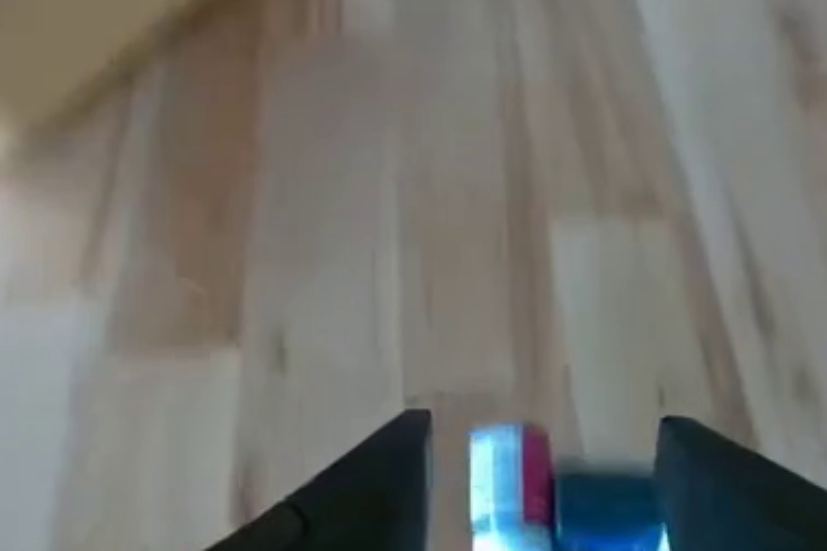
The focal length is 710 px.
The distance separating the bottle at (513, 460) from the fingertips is 5 cm.
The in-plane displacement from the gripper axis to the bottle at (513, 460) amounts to 1 cm to the left and 3 cm down.
